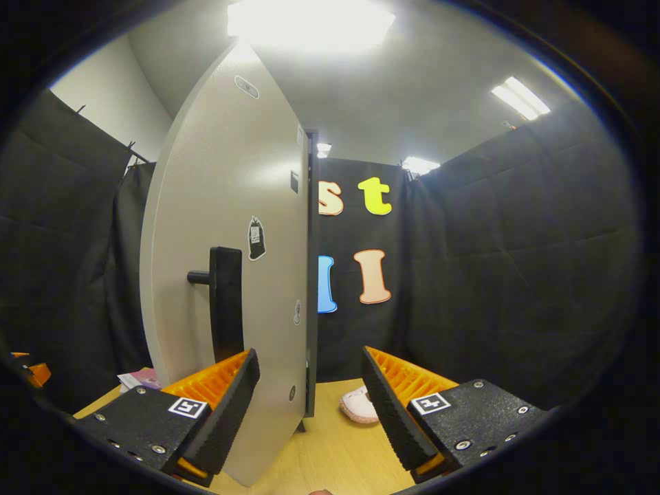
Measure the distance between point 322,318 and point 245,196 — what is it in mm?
846

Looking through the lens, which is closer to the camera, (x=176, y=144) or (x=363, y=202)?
(x=176, y=144)

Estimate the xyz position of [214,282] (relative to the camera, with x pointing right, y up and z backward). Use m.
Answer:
(-0.069, -0.024, -0.118)

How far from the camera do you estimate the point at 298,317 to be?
35.2 centimetres

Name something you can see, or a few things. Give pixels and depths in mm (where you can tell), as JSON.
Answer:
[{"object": "handle", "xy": [225, 302]}, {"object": "cabinet door", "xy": [223, 206], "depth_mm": 160}]

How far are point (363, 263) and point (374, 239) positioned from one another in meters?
0.156

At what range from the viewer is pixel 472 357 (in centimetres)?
64.7

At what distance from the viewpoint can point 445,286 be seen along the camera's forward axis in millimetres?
889

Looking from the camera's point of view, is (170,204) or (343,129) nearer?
(170,204)

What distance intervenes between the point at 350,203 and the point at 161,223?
3.542 feet

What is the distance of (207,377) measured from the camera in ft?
0.282

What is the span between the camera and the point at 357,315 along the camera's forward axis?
0.965 m

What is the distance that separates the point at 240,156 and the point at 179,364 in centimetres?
20.6

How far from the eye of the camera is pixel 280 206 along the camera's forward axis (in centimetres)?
28.9

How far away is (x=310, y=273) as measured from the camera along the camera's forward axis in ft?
1.368

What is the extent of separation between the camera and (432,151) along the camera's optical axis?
8.389 ft

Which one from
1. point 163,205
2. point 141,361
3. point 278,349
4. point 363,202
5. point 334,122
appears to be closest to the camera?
point 163,205

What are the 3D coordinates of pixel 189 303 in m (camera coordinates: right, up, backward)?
(-0.089, -0.041, -0.115)
